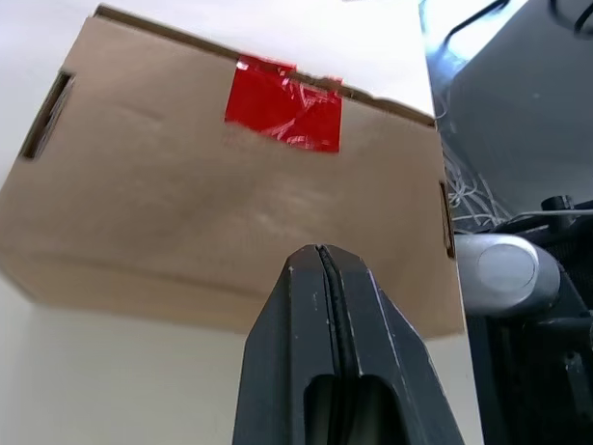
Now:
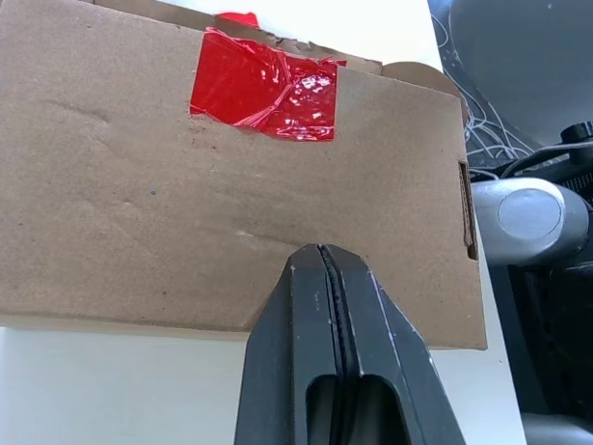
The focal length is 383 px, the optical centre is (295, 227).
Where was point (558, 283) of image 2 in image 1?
[530, 336]
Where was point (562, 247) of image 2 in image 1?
[535, 302]
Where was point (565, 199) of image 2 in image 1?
[539, 257]
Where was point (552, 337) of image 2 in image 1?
[522, 389]
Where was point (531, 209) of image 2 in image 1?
[508, 263]
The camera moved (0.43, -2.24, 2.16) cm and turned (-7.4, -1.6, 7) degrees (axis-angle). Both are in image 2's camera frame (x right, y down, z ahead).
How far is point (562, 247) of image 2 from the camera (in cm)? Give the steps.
Match in image 1: (535, 302)
Lens distortion: small
Corrected for the turn = (535, 302) rotated by (7.4, 1.6, -7) degrees = (552, 222)
Parallax in y = 222 - 247 = -25 px
Pixels from centre = 222 - 227 = -5 px
Depth = (focal length * move down - pixels from centre * move ahead) / parallax = (383 * (-2.24) - (-5) * 2.16) / (-25) = (-857.92 - (-10.8)) / (-25) = -847.12 / (-25) = 33.9 cm
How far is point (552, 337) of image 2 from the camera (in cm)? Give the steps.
Match in image 1: (522, 389)
Lens distortion: small
Corrected for the turn = (522, 389) rotated by (7.4, 1.6, -7) degrees = (542, 308)
Parallax in y = 308 - 337 = -29 px
Pixels from centre = 308 - 227 = 81 px
Depth = (focal length * move down - pixels from centre * move ahead) / parallax = (383 * (-2.24) - 81 * 2.16) / (-29) = (-857.92 - 174.96) / (-29) = -1032.88 / (-29) = 35.6 cm
